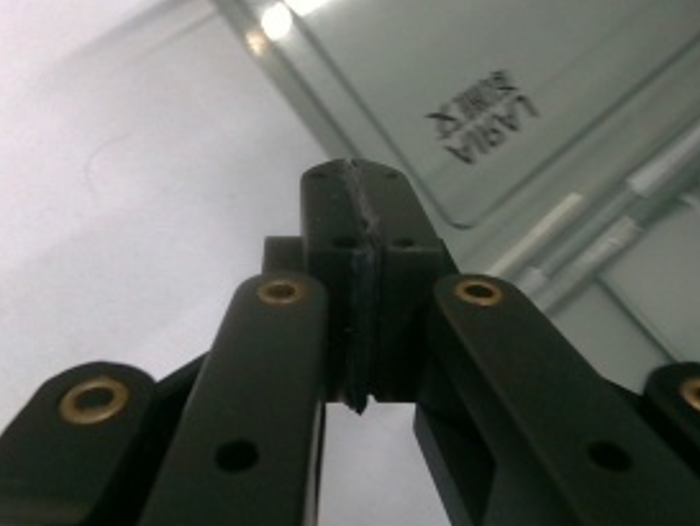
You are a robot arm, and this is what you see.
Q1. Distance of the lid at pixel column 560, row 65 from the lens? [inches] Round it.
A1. 7in

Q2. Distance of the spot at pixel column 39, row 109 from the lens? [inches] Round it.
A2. 6in

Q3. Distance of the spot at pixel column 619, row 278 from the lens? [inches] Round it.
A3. 6in

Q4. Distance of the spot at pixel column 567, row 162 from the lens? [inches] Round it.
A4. 7in

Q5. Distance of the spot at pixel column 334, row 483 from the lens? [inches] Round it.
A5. 5in

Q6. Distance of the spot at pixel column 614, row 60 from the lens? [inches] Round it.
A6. 7in

